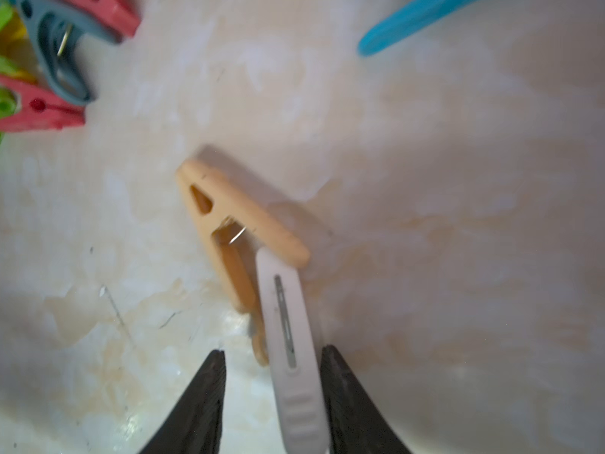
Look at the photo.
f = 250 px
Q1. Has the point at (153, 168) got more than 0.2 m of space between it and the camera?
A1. no

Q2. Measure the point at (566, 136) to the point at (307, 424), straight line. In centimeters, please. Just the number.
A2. 11.3

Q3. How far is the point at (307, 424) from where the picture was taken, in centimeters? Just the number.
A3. 8.2

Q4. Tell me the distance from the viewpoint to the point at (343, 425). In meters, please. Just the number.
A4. 0.079

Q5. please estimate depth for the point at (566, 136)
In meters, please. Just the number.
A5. 0.084

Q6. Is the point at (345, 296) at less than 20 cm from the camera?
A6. yes

